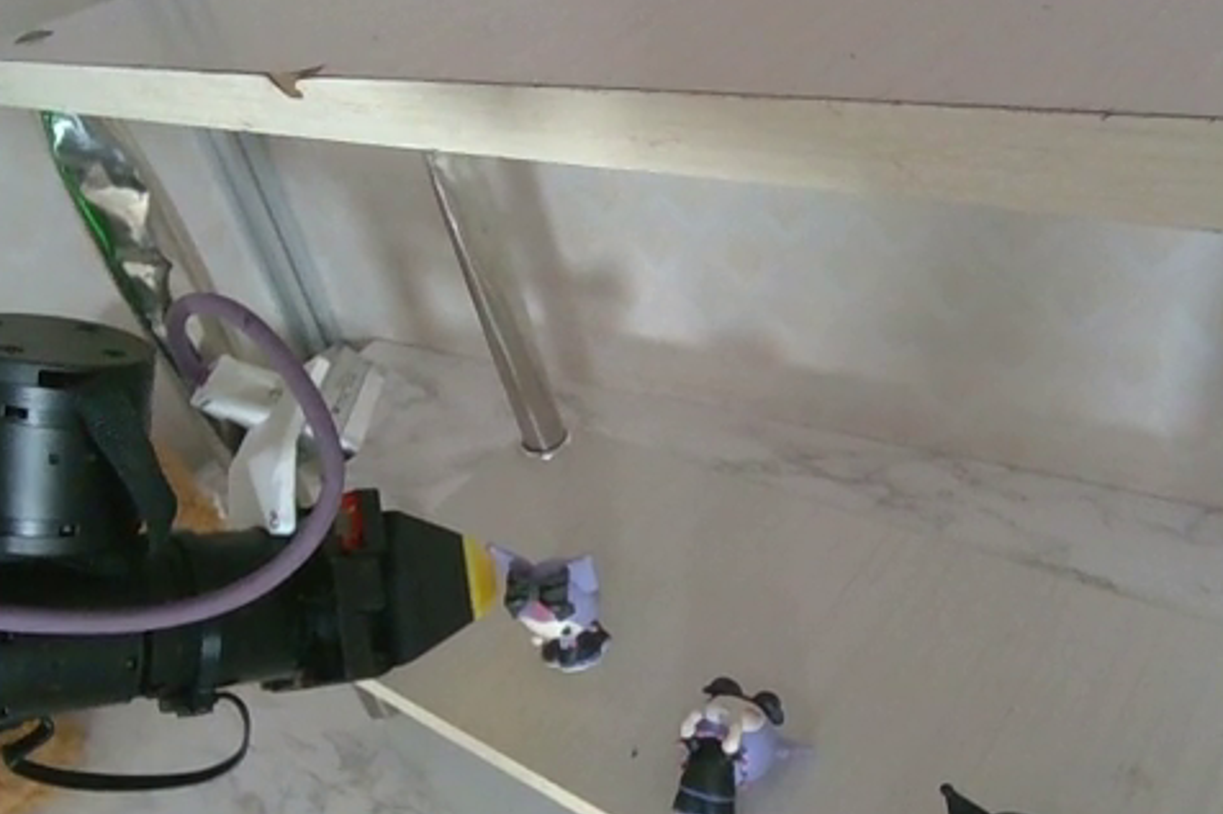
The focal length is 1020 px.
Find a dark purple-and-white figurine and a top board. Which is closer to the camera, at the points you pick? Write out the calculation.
Dark purple-and-white figurine: at (733, 743), depth ≈ 36.8 cm
Top board: at (1214, 55), depth ≈ 13.8 cm
Comparison: 13.8 < 36.8
Closer: top board
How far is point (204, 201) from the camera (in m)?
0.798
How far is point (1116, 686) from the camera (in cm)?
39.6
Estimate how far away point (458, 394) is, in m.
0.783
